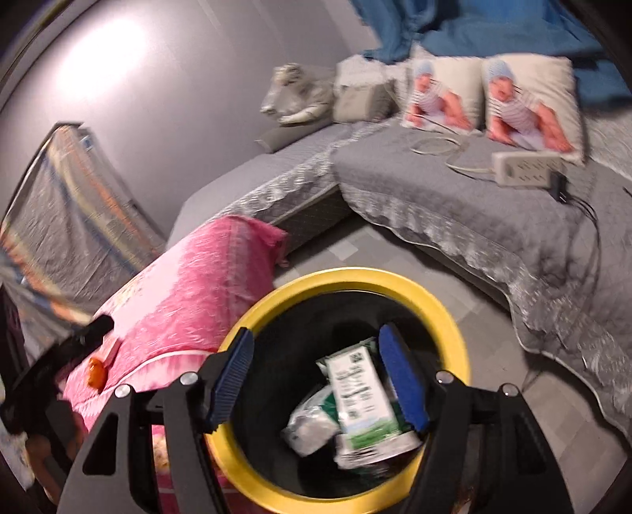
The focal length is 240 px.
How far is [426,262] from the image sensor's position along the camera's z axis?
2.991 ft

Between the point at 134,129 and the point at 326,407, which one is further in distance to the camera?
the point at 134,129

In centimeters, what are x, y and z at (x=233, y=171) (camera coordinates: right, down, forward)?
(-63.9, -76.2, 169.8)

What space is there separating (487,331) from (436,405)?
29.08 inches

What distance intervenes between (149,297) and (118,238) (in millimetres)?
1241

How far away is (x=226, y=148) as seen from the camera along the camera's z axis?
1678 millimetres

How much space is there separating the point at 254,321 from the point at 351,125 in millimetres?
1407

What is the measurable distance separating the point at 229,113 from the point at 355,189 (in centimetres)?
135.6

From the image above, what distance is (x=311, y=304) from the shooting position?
308 millimetres

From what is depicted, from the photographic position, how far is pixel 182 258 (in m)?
0.458

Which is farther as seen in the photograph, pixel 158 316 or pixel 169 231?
pixel 169 231

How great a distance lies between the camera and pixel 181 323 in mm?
310

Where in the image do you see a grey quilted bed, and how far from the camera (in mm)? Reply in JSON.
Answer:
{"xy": [473, 222], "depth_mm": 459}

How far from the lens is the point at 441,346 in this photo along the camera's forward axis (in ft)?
0.604

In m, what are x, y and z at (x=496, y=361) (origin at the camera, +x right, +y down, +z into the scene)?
(0.525, 0.267, 0.523)

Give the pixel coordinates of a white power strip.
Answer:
(525, 168)

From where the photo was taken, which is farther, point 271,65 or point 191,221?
point 271,65

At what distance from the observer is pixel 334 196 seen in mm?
1150

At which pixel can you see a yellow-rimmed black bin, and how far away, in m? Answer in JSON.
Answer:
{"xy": [355, 277], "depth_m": 0.278}

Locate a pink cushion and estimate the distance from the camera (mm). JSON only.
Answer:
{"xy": [205, 277], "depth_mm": 393}

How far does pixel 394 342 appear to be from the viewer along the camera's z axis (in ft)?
0.329
